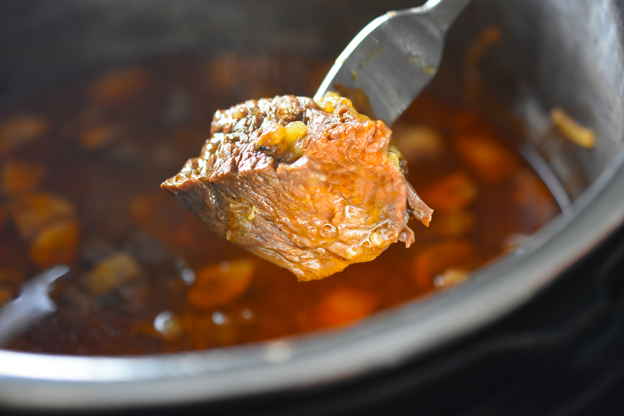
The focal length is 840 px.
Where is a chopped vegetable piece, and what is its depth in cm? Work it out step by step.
Location: (220, 283)
Edge pixels: (188, 300), (253, 266)
Span in pixels = √((253 - 188)² + (300 - 266)²) = 73 px
True span ≈ 2.5 cm
Distance from the camera = focal length × true span / span in pixels = 840 × 2.5 / 73 = 28.8 cm
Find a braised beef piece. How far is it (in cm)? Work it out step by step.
Location: (302, 184)
Edge pixels: (187, 163), (430, 210)
Span in pixels = √((430 - 187)² + (210 - 163)²) = 248 px
True span ≈ 6.3 cm
Distance from the camera = focal length × true span / span in pixels = 840 × 6.3 / 248 = 21.3 cm
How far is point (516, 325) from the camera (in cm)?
17.8
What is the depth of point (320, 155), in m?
0.21
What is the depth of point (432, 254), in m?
0.28
